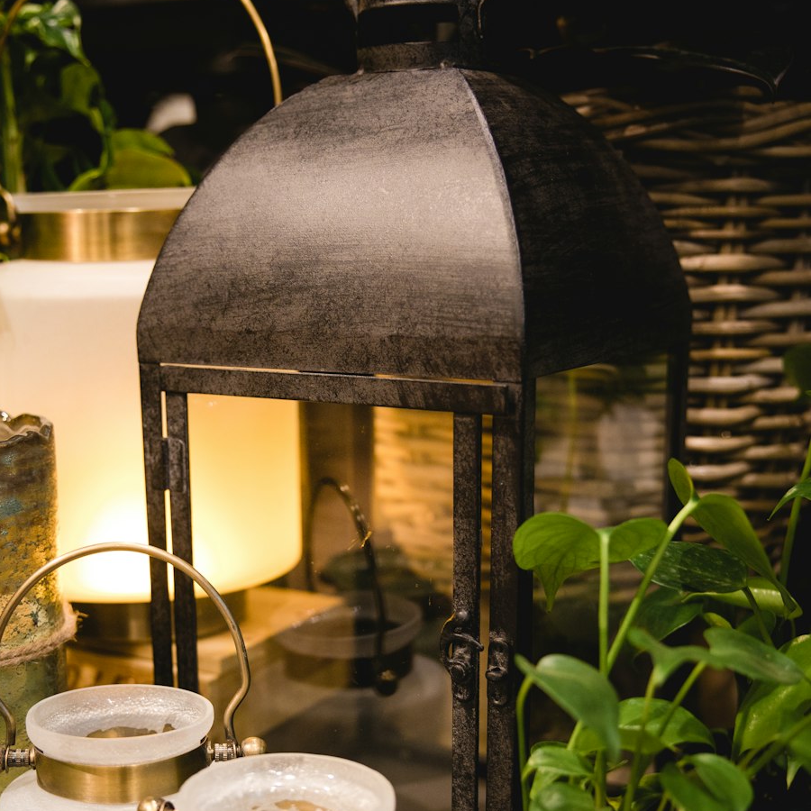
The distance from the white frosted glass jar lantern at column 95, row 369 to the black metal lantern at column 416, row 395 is 23.0 cm.
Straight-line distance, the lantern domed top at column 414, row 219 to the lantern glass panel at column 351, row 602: 17.1 cm.
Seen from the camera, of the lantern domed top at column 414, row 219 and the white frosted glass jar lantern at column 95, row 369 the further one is the white frosted glass jar lantern.
